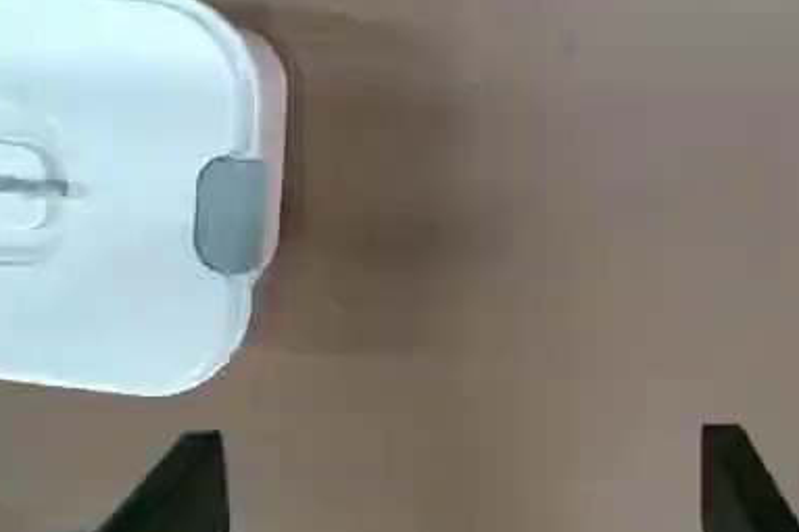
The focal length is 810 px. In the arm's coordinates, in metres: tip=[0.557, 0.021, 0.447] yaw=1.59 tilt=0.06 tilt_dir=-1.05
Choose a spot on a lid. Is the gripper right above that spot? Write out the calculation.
Lid: pixel (23, 180)
Going straight down, the gripper lands at: (535, 139)
Error right in the picture ≈ -0.286 m
Error up in the picture ≈ -0.003 m
Picture right, in the arm's axes = (cos(yaw), sin(yaw)) = (cos(1.59), sin(1.59)) = (-0.019, 1.000)
Picture up, in the arm's axes = (-sin(yaw), cos(yaw)) = (-1.000, -0.019)
Move = error right × picture right + error up × picture up = -0.286 × (-0.019, 1.000) + (-0.003) × (-1.000, -0.019) = (0.008, -0.286) m
New position = tip + move = (0.557, 0.021) + (0.008, -0.286) = (0.565, -0.265) m
Length of the move = √(0.008² + (-0.286)²) = 0.286 m
Lined up (within 0.02 m)? 0.286 ≥ 0.02, so no
